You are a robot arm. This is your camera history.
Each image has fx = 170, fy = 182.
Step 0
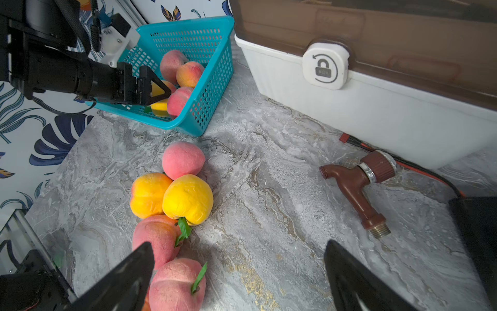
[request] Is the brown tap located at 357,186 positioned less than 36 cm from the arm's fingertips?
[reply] Yes
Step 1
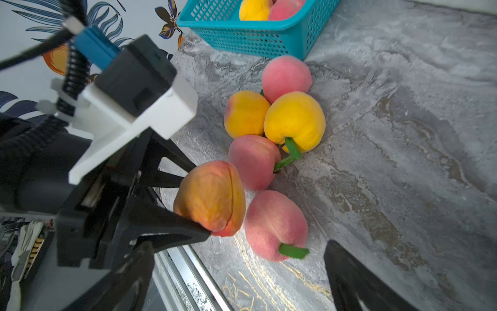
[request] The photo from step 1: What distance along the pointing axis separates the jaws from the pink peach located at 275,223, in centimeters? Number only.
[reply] 6.5
